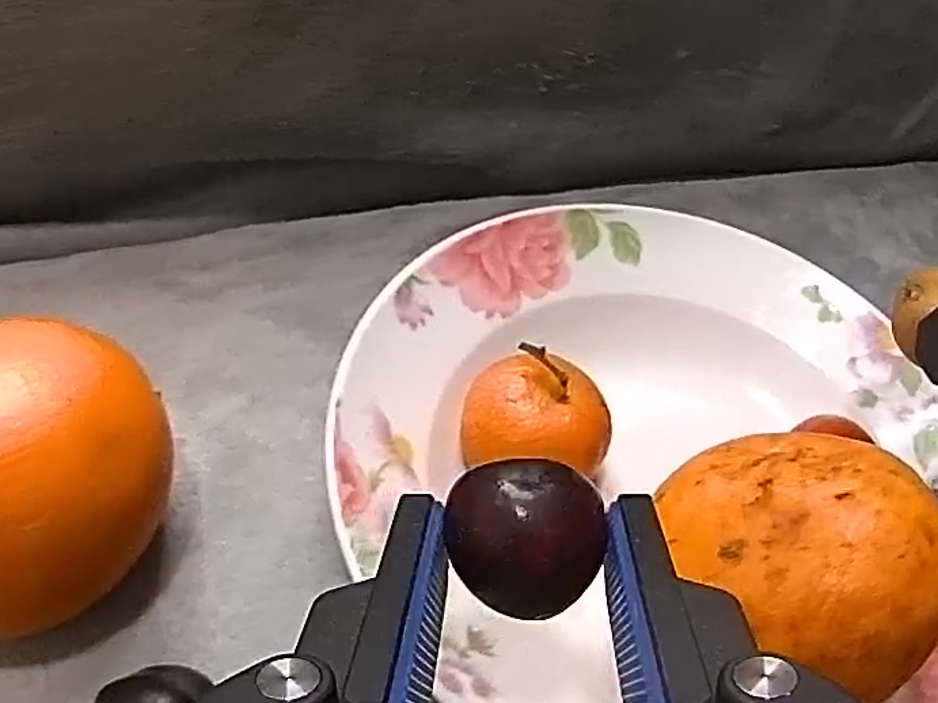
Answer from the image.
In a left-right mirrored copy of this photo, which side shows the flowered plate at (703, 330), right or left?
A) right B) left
B
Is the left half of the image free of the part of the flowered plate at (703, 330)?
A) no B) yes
B
